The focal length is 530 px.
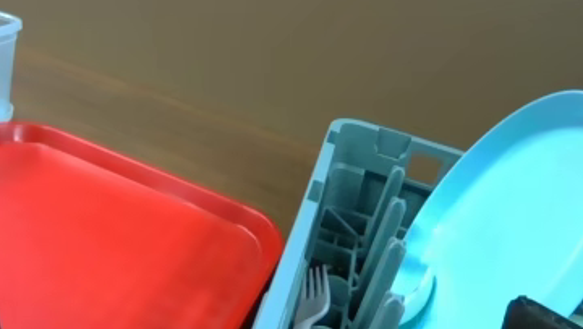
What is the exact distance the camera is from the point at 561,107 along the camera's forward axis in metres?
0.314

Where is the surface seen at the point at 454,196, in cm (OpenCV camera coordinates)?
(11.6, 2.2, 38.9)

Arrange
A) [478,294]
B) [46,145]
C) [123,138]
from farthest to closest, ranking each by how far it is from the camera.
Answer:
[123,138] > [46,145] > [478,294]

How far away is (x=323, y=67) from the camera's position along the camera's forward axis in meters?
0.612

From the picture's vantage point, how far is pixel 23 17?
2.250 ft

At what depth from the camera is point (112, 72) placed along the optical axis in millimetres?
685

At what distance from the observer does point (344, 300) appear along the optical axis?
381mm

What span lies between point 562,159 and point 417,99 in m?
0.305

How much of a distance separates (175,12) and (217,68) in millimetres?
87

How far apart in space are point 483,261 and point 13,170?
14.75 inches

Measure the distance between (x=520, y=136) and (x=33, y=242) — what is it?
0.344 metres

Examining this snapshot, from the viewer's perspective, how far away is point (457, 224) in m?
0.375

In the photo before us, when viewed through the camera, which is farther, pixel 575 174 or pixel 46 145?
pixel 46 145

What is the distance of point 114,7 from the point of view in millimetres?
647

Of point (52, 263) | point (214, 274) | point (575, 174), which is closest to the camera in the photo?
point (575, 174)

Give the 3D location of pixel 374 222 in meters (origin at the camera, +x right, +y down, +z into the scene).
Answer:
(0.066, 0.046, 0.434)

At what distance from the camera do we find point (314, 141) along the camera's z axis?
25.64 inches

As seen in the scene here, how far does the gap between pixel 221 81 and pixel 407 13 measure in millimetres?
236

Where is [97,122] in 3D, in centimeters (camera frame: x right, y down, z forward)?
(-21.4, -4.7, 56.3)

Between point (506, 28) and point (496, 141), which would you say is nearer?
point (496, 141)

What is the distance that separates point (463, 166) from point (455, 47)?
228 mm

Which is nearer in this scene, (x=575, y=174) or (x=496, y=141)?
(x=575, y=174)

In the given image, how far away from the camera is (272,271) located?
39.3cm
